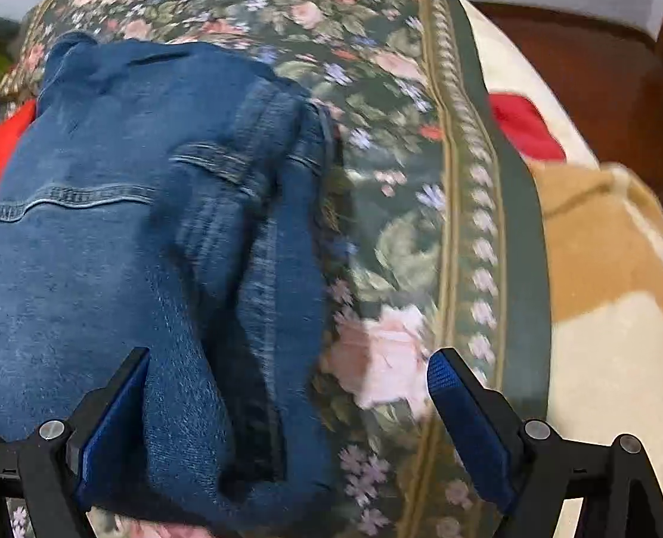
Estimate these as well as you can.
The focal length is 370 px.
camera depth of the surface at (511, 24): 113cm
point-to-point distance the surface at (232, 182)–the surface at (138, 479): 13cm
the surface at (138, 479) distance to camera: 9cm
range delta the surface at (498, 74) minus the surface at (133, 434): 22cm
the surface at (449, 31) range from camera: 33cm
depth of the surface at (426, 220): 20cm
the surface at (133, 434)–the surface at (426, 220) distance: 18cm
